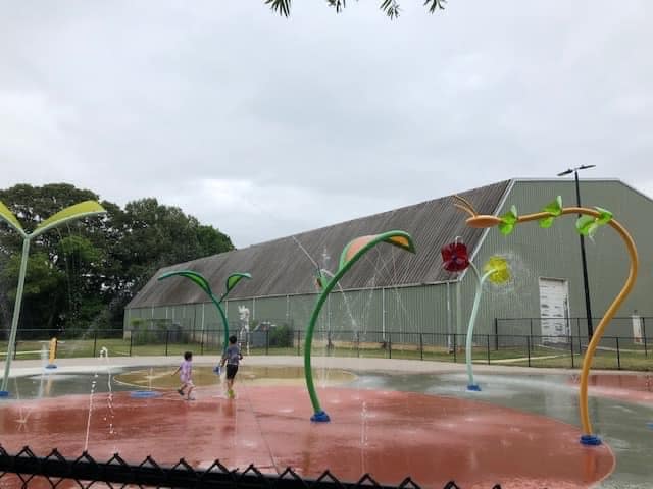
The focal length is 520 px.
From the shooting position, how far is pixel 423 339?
31.1 m

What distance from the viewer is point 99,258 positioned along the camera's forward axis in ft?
220

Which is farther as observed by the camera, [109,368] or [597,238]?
[597,238]

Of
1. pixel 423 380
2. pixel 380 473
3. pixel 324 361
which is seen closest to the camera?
pixel 380 473

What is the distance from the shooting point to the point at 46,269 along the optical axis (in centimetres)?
5525

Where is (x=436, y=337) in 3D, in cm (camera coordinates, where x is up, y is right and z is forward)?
(-545, 640, 3022)

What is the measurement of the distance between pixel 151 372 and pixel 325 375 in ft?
22.9

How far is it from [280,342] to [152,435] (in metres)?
29.4

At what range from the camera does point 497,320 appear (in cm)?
3070

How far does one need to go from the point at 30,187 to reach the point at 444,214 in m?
54.2

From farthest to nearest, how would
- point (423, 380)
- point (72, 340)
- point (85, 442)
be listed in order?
point (72, 340), point (423, 380), point (85, 442)

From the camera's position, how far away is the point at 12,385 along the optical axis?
1616cm

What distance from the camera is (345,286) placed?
3650cm

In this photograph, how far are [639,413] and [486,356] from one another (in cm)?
1602

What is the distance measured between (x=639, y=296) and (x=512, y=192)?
1371cm

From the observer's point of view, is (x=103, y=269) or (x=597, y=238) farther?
(x=103, y=269)

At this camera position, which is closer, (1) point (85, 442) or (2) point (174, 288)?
(1) point (85, 442)

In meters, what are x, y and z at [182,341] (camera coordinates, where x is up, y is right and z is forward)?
(-9.17, -13.58, 48.69)

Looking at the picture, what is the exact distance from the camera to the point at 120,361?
2578 cm

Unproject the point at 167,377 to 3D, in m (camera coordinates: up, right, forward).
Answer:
(-4.82, -5.75, 18.75)

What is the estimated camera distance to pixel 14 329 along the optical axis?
43.9 ft

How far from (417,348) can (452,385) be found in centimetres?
1443

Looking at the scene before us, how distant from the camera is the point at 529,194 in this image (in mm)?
33469
